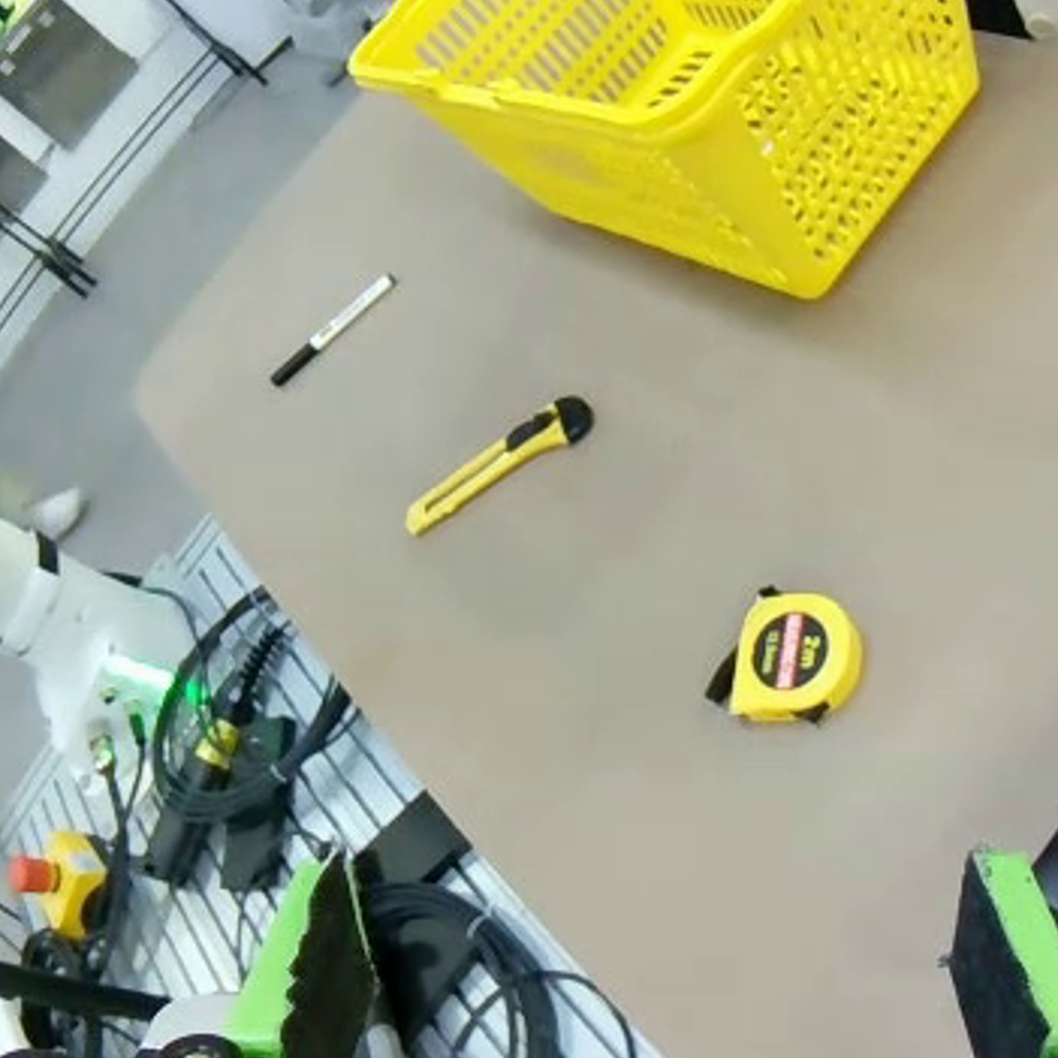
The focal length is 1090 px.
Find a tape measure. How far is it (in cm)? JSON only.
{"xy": [788, 670], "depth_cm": 49.7}
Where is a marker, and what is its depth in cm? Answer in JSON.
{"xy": [375, 293], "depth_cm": 86.9}
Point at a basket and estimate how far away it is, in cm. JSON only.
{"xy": [682, 28], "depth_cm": 78.6}
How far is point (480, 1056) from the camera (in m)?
0.672
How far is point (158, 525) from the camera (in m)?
2.717
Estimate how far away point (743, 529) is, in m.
0.575
